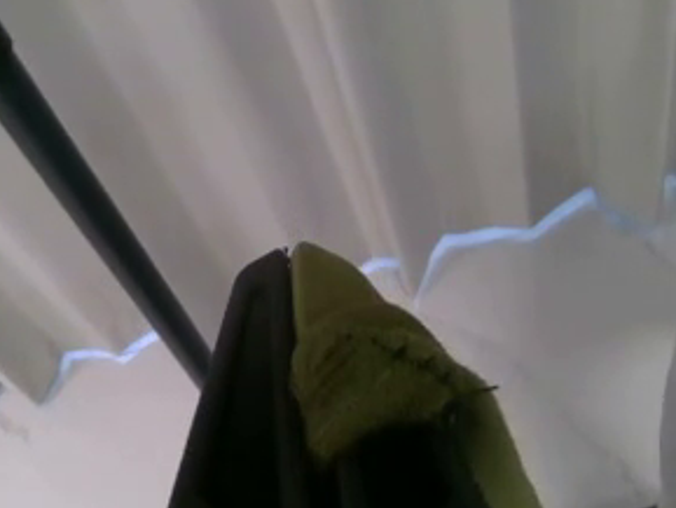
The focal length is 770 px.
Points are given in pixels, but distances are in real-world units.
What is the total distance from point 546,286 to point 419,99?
1.444ft

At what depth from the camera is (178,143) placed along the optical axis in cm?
114.9

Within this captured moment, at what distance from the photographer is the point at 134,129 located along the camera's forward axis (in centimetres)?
110.2

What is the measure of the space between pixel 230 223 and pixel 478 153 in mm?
432

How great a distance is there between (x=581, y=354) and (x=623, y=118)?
0.390 metres

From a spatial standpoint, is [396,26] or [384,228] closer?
[396,26]

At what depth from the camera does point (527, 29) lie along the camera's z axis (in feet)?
3.777

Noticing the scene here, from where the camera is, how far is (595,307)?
136.7 centimetres

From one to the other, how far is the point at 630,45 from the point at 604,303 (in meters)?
0.424

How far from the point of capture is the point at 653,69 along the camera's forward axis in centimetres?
123.4

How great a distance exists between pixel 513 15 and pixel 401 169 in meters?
0.282

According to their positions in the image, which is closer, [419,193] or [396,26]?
[396,26]

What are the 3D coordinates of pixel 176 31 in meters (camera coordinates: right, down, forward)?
(-0.214, -0.292, 1.001)

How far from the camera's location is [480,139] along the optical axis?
130.6cm

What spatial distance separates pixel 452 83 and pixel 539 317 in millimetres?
448

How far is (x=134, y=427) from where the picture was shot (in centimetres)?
141.3

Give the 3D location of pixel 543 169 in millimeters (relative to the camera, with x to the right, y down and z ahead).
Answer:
(352, -143, 1398)

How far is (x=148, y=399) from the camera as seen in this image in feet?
4.737

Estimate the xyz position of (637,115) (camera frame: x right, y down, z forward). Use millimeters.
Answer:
(469, -216, 1299)

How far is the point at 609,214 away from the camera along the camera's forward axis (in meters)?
1.479
